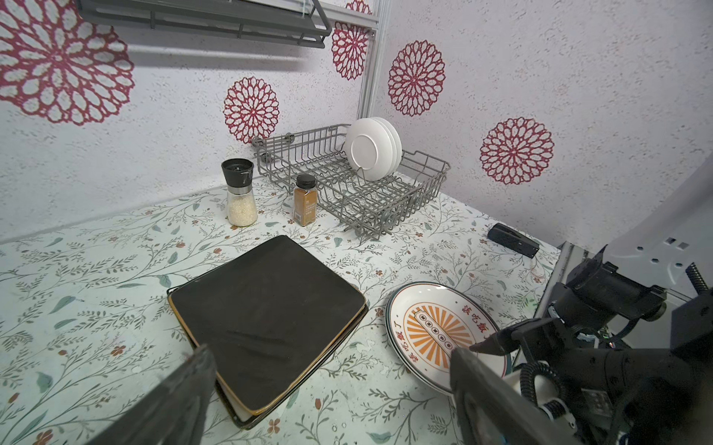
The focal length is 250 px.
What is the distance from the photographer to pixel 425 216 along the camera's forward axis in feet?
2.26

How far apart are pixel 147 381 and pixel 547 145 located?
0.92 m

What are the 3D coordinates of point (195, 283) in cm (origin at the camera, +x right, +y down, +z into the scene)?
(-20.0, 8.4, 35.9)

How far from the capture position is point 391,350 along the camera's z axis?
374 mm

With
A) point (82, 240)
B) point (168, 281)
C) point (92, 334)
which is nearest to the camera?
point (92, 334)

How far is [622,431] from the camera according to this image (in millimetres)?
185

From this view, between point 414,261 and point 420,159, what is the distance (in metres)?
0.49

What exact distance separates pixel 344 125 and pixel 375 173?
306 mm

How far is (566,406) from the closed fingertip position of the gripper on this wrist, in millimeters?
249

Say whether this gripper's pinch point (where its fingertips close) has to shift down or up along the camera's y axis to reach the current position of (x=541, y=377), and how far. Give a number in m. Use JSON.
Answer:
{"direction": "down", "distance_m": 0.083}

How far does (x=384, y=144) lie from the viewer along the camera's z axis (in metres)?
0.71

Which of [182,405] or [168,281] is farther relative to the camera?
[168,281]

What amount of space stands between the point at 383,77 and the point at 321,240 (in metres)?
0.68

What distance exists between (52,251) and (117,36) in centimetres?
39.3

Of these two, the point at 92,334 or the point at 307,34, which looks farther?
the point at 307,34

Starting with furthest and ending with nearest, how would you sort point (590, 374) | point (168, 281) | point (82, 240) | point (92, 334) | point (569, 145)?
point (569, 145), point (82, 240), point (168, 281), point (92, 334), point (590, 374)

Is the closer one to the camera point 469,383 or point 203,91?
point 469,383

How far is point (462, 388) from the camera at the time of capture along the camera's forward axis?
0.09m

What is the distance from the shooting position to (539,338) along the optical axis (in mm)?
251

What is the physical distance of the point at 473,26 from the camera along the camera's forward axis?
0.68 meters

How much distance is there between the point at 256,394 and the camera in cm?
25.5

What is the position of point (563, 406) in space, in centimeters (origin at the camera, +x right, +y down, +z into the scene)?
(19.0, 14.5, 20.7)

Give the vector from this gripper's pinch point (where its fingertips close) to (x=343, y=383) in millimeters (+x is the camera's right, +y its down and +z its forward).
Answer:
(12, 151, 235)

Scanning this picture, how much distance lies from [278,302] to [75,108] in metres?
0.53

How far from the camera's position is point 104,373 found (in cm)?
30.8

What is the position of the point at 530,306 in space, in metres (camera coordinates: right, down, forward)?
(0.372, 0.153, 0.473)

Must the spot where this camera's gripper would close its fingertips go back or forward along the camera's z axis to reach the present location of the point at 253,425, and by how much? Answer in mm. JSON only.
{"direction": "forward", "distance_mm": 165}
